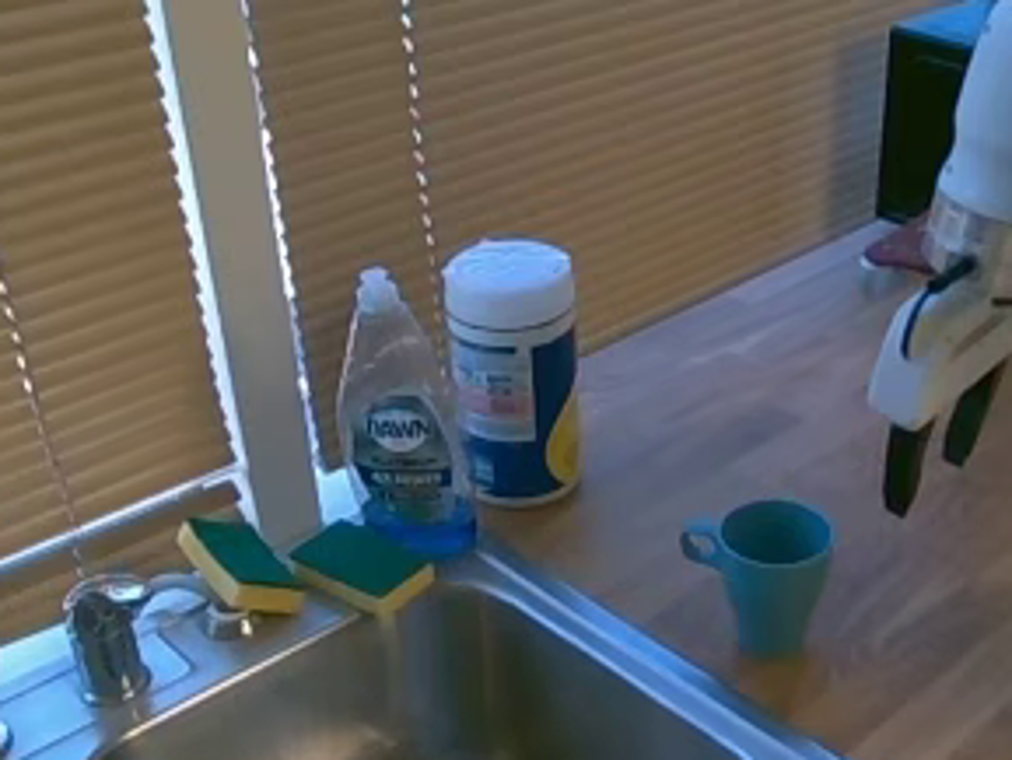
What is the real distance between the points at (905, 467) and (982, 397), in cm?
9.5
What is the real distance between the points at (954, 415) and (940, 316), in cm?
18.5
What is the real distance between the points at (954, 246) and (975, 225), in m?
0.02
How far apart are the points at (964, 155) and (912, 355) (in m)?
0.12
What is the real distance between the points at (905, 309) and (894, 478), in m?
0.14
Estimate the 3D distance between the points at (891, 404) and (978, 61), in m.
0.20
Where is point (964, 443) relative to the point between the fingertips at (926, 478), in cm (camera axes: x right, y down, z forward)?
3.1, -2.4, 1.7
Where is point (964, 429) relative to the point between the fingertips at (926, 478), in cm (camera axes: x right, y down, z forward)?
3.0, -3.4, 1.3
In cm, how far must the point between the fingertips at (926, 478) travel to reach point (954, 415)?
5.1
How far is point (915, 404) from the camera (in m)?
0.84
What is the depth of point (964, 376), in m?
0.89
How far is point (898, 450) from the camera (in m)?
0.92
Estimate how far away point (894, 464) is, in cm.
92.7
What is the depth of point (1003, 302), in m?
0.87
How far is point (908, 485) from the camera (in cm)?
92.9
